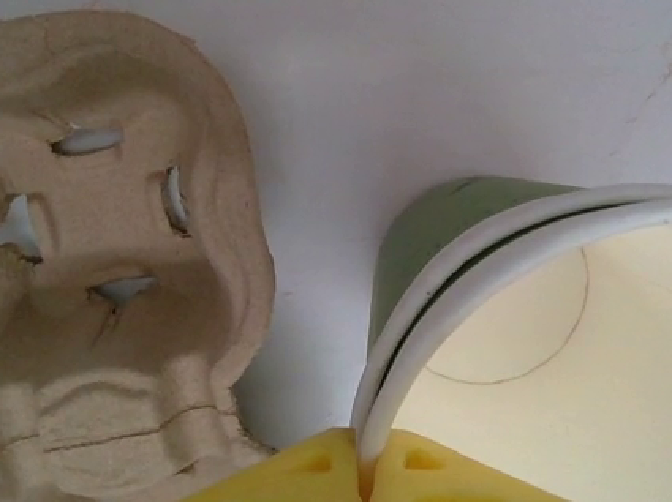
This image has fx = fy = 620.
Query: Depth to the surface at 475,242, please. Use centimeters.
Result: Around 9.2 cm.
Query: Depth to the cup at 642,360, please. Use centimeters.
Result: Around 14.2 cm.
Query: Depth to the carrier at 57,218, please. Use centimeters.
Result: Around 19.5 cm.
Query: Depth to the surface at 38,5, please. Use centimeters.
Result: Around 18.8 cm.
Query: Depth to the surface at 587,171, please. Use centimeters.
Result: Around 20.2 cm.
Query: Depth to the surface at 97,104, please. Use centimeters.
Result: Around 16.9 cm.
